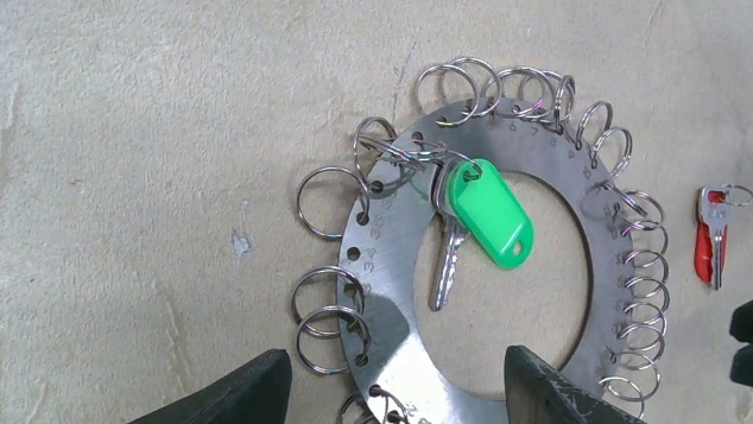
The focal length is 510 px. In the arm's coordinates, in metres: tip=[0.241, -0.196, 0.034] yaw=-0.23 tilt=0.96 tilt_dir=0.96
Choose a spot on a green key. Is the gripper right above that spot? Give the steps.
Green key: pixel (492, 214)
Going straight down, the gripper lands at: (367, 350)
Offset right in the image ≈ 0.043 m
Offset up in the image ≈ 0.047 m
Image right, in the arm's axes = (cos(yaw), sin(yaw)) = (cos(-0.23), sin(-0.23)) = (0.974, -0.228)
Image up, in the arm's axes = (-sin(yaw), cos(yaw)) = (0.228, 0.974)
Move = offset right · image right + offset up · image up = 0.043 · (0.974, -0.228) + 0.047 · (0.228, 0.974) = (0.053, 0.036) m
Target = tip + move = (0.241, -0.196) + (0.053, 0.036) = (0.294, -0.160) m
Length of the move = √(0.053² + 0.036²) = 0.064 m
Lined up (within 0.02 m)? 0.064 ≥ 0.02, so no
